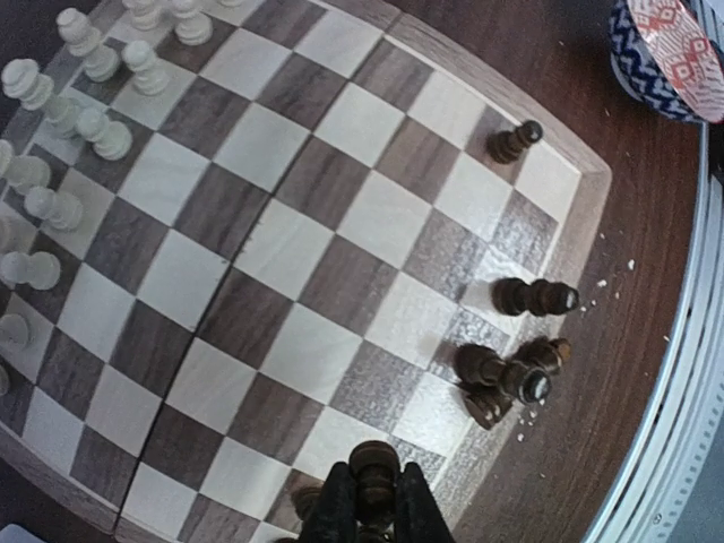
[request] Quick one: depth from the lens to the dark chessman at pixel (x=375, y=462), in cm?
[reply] Close to 8.9 cm.
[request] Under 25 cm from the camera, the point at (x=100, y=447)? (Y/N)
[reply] Y
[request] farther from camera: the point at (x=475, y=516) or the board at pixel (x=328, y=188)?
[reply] the point at (x=475, y=516)
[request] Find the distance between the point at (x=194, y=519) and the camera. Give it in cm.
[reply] The camera is 13.0 cm from the point at (x=194, y=519).
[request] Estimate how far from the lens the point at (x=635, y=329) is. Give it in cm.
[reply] Somewhere near 21.1 cm.
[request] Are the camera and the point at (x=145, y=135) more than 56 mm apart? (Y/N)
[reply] Y
